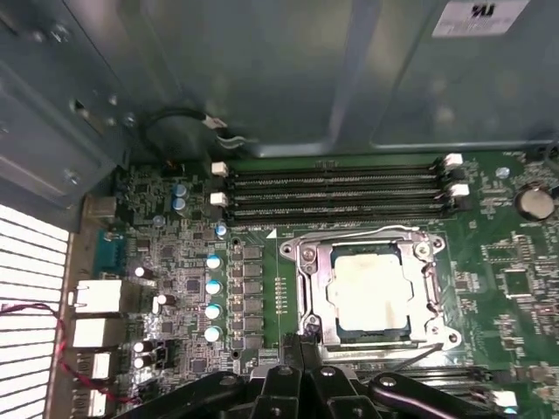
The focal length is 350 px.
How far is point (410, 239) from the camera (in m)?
0.21
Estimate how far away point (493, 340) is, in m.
0.20
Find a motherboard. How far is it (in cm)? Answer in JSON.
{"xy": [228, 244], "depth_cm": 22.1}
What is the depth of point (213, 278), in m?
0.21
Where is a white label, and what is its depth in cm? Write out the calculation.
Location: (463, 17)
Edge pixels: (439, 19), (516, 17)
Size in pixels = √((516 - 439)² + (19 - 17)²) = 77 px
Actual size ≈ 3.0 cm
Distance from the camera = focal length × actual size / size in pixels = 350 × 3.0 / 77 = 13.6 cm
